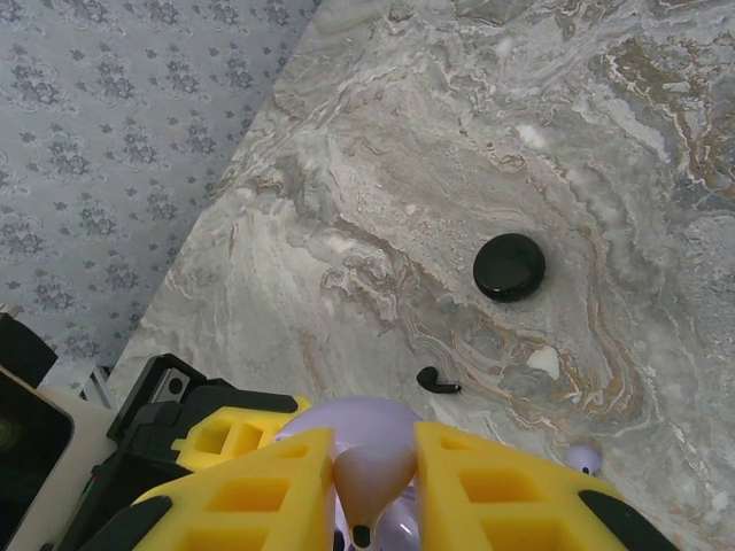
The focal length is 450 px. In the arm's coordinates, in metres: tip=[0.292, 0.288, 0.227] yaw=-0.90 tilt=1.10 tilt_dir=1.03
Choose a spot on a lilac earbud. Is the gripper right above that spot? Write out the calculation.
Lilac earbud: at (582, 458)
Spot straight below the gripper: (374, 445)
Error right in the image ~ -0.002 m
Error up in the image ~ 0.020 m (as if seen from straight overhead; perspective puts the point's pixel below the landing spot)
Image right, in the arm's axes = (cos(yaw), sin(yaw)) = (cos(-0.90), sin(-0.90)) = (0.622, -0.783)
Image up, in the arm's axes = (-sin(yaw), cos(yaw)) = (0.783, 0.622)
Move = error right * image right + error up * image up = -0.002 * (0.622, -0.783) + 0.020 * (0.783, 0.622) = (0.014, 0.014) m
New position = tip + move = (0.292, 0.288) + (0.014, 0.014) = (0.306, 0.302) m
Length of the move = sqrt(0.014**2 + 0.014**2) = 0.01980 m
Lined up (within 0.02 m)? 0.01980 < 0.02, so yes
